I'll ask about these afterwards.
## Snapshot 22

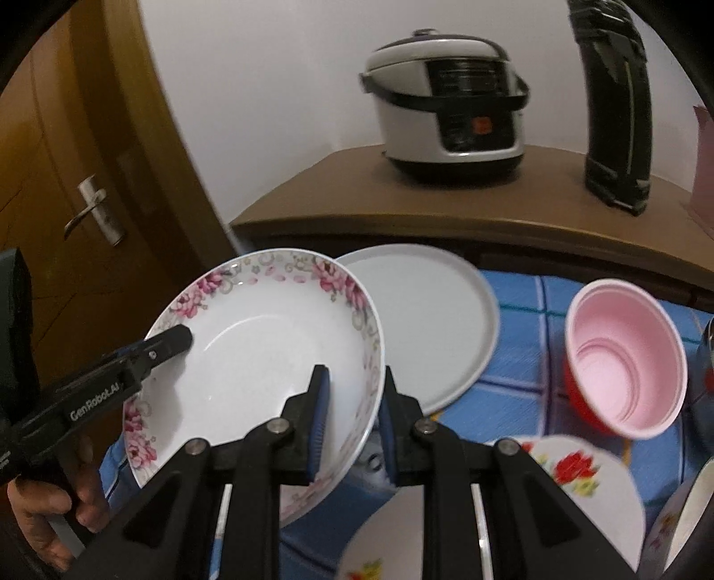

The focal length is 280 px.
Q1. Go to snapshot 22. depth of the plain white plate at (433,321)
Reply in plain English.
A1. The distance between the lens and the plain white plate at (433,321) is 8.8 inches.

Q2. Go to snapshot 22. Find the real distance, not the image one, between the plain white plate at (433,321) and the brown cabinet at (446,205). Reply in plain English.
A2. distance from the plain white plate at (433,321) to the brown cabinet at (446,205) is roughly 5.5 inches

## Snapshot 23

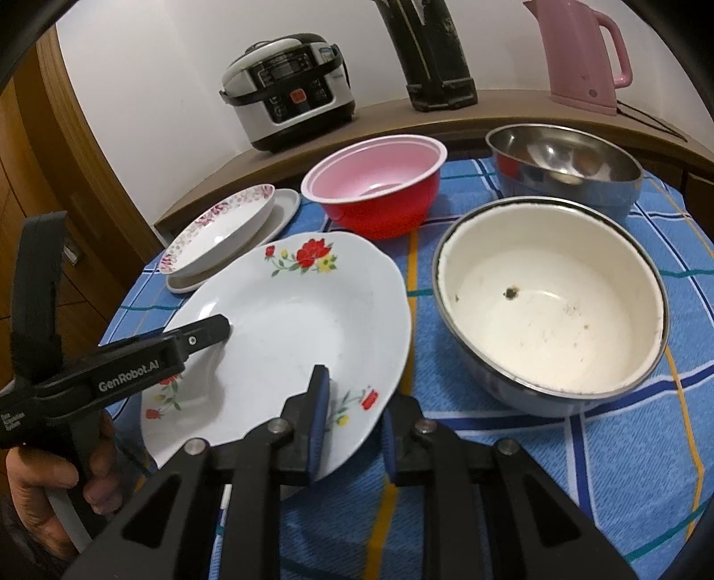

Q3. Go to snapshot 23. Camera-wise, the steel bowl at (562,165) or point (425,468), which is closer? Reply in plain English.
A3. Comparing the steel bowl at (562,165) and point (425,468), the smaller distance from the camera belongs to point (425,468).

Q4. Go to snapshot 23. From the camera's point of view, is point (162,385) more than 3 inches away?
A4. Yes

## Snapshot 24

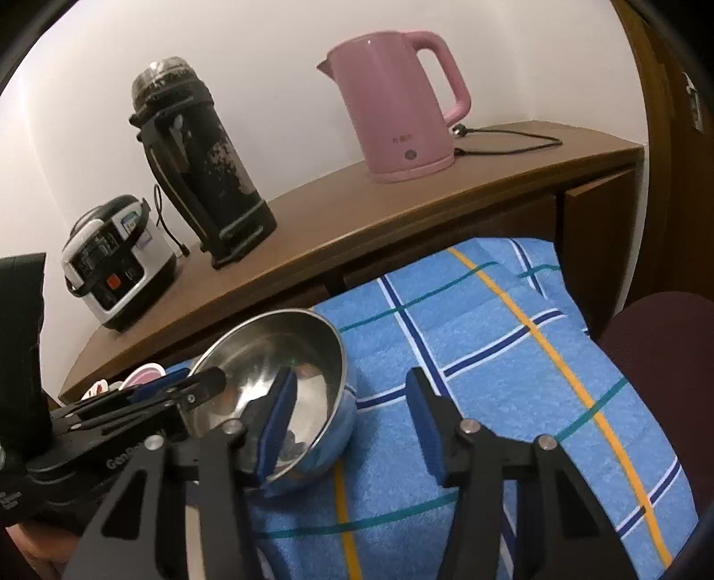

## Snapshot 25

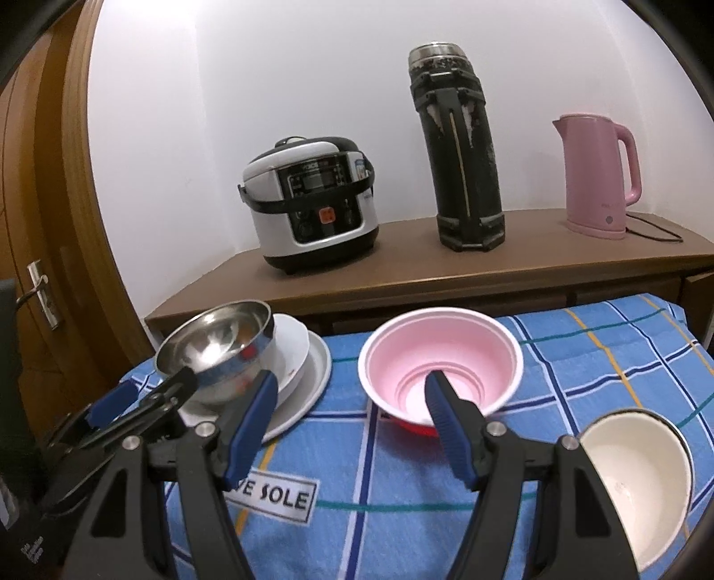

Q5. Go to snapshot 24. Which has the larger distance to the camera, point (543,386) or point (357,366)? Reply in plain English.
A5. When point (543,386) and point (357,366) are compared by camera distance, the farther is point (357,366).

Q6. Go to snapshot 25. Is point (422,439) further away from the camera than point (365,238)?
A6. No

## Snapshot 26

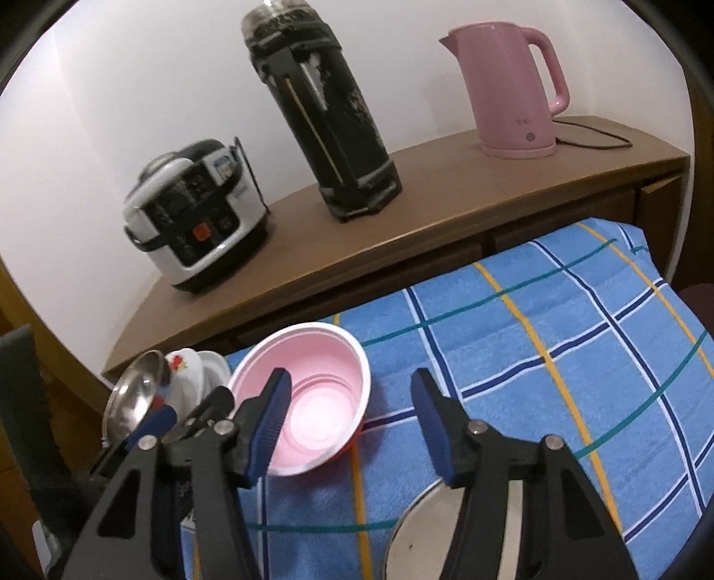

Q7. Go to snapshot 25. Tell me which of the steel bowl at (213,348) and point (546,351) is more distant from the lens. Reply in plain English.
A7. Of the steel bowl at (213,348) and point (546,351), the more distant from the viewpoint is the steel bowl at (213,348).

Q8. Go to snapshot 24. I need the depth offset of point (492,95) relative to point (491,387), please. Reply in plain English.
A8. The camera's distance to point (492,95) is greater than its distance to point (491,387) by 13.9 inches.

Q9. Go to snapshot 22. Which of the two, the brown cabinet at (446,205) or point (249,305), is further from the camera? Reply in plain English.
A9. Comparing the brown cabinet at (446,205) with point (249,305), the object at greater depth is the brown cabinet at (446,205).

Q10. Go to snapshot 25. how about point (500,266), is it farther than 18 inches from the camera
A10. No

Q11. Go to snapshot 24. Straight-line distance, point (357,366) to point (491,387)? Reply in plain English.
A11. Straight-line distance, point (357,366) to point (491,387): 3.9 inches.

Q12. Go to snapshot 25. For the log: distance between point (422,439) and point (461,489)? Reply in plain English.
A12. The estimated distance from point (461,489) to point (422,439) is 2.0 inches.

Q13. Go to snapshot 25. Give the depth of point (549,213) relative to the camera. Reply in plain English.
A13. The distance between the lens and point (549,213) is 20.4 inches.

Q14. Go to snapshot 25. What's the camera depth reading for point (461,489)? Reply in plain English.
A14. Point (461,489) has a depth from the camera of 5.2 inches.

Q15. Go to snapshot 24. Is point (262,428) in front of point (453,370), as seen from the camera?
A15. Yes

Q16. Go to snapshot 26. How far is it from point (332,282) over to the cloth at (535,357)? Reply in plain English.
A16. From point (332,282) to the cloth at (535,357) it is 8.5 inches.

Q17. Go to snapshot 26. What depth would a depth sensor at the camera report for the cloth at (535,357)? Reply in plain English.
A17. The distance between the lens and the cloth at (535,357) is 6.6 inches.

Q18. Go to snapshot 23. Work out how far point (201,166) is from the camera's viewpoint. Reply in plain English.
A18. From the lens, point (201,166) is about 23.4 inches away.

